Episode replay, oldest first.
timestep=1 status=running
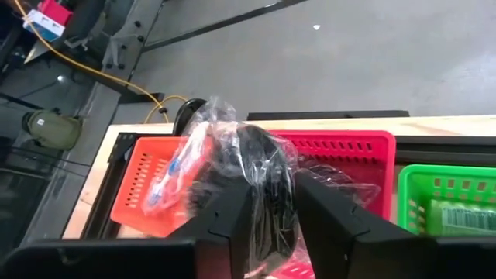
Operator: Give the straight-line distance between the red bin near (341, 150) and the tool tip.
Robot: 117 millimeters.
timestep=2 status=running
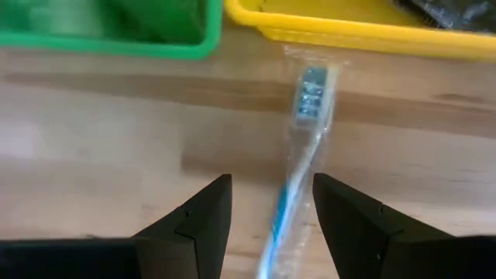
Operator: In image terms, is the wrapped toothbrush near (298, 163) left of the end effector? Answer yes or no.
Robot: No.
